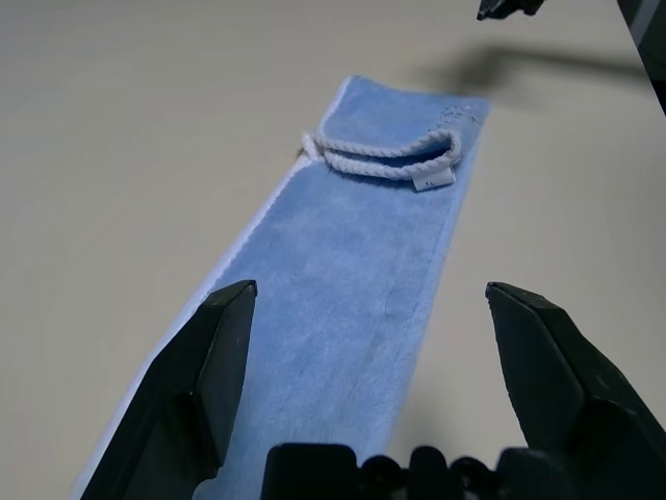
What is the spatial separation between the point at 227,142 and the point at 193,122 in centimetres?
4.8

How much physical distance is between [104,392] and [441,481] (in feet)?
0.588

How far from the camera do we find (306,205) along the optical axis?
26.1 cm

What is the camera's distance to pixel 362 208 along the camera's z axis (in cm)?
25.8

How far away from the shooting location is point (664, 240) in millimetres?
248

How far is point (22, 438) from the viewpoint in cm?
17.6

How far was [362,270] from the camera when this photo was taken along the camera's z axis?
23.0cm

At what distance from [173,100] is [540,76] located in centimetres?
34.7

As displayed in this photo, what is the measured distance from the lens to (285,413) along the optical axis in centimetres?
17.6

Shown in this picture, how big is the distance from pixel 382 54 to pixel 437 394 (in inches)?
14.10

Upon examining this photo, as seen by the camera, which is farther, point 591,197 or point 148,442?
point 591,197

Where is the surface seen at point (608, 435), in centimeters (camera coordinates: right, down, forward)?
(4.8, 3.2, 7.2)

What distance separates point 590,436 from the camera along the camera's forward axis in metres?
0.075

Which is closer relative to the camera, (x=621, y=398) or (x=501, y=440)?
(x=621, y=398)

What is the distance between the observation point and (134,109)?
14.73 inches

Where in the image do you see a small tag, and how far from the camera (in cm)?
(433, 180), 26.2 cm

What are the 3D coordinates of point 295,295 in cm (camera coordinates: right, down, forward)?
(-2.0, 2.2, 22.0)

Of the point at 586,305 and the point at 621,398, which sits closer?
the point at 621,398
